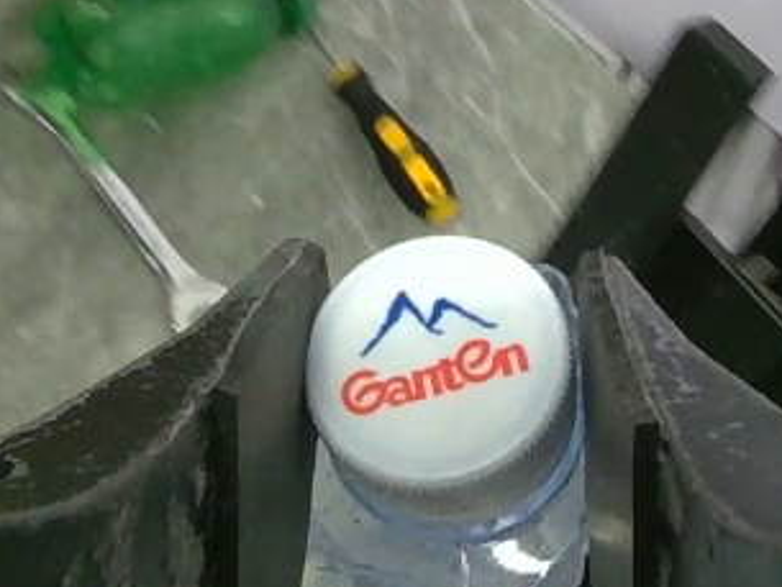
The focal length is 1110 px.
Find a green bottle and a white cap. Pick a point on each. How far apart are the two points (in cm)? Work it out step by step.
Green bottle: pixel (149, 42), depth ~ 52.5 cm
White cap: pixel (442, 344), depth ~ 12.2 cm
Gap across the image ~ 17.6 cm
Depth gap = 52.5 - 12.2 = 40.3 cm
Total distance = sqrt(gap across the image**2 + depth gap**2) = sqrt(17.6**2 + 40.3**2) = 44.0 cm
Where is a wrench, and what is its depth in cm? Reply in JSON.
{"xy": [96, 165], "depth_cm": 53.9}
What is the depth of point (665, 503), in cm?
7.6
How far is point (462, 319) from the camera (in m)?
0.124
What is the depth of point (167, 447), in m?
0.080
